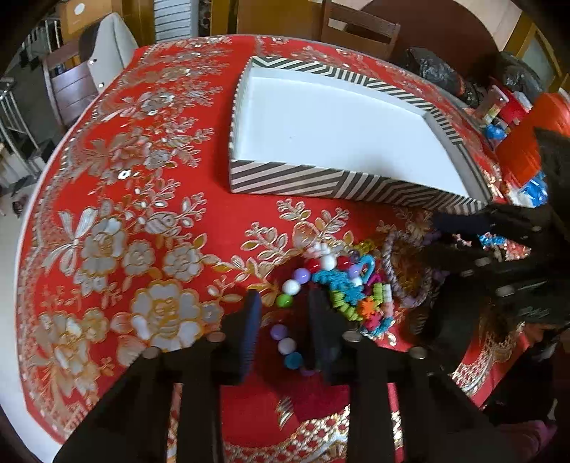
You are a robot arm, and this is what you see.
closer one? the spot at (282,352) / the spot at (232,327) spot at (232,327)
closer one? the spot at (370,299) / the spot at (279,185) spot at (370,299)
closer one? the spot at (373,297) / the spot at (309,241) spot at (373,297)
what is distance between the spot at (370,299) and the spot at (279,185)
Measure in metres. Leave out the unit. 0.101
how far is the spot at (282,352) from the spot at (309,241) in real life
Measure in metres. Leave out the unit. 0.082
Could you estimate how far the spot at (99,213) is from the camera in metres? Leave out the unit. 0.141
